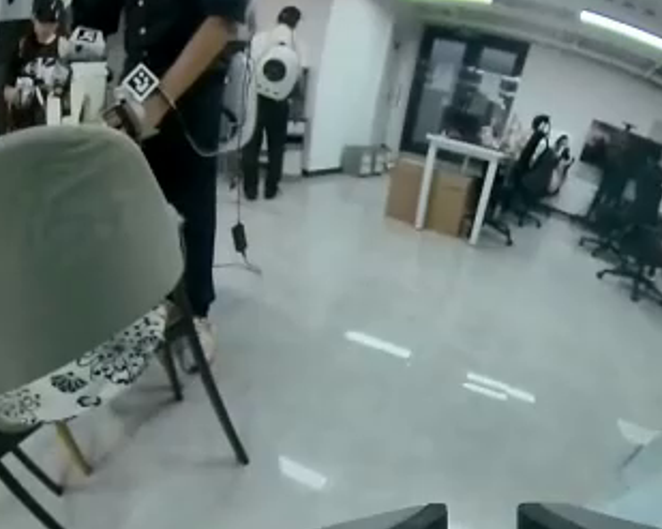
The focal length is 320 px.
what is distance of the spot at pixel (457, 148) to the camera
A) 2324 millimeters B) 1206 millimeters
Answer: A
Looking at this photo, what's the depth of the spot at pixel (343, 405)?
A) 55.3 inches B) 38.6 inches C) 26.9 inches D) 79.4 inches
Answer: B
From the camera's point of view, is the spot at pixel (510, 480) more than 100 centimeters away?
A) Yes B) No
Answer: B
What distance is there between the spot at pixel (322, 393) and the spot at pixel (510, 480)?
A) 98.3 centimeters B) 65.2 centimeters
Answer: B
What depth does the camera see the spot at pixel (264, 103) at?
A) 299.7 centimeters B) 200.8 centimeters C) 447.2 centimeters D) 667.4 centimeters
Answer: A
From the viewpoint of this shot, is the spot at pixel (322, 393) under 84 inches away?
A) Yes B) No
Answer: A
